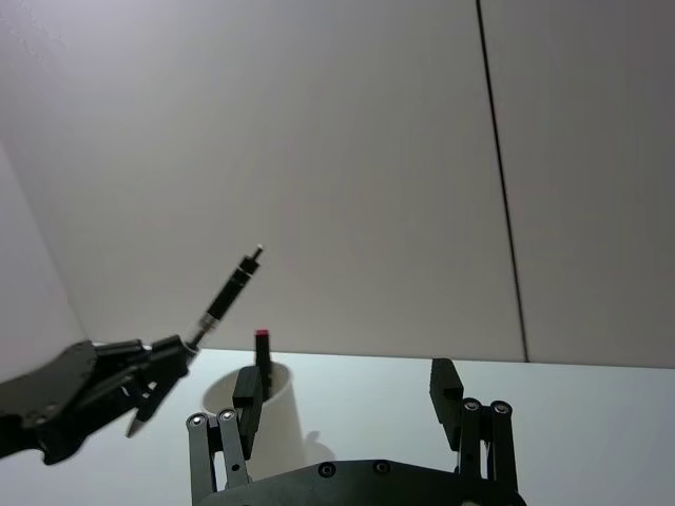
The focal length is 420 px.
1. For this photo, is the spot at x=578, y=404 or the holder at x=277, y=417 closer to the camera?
holder at x=277, y=417
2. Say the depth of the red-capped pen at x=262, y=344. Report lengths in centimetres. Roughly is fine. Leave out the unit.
42
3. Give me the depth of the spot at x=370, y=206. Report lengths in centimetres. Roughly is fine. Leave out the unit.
54
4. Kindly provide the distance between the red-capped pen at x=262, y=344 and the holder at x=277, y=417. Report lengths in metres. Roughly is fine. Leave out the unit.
0.08
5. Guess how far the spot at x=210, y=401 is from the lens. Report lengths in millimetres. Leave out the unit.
394
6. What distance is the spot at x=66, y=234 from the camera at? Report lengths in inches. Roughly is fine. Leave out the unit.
36
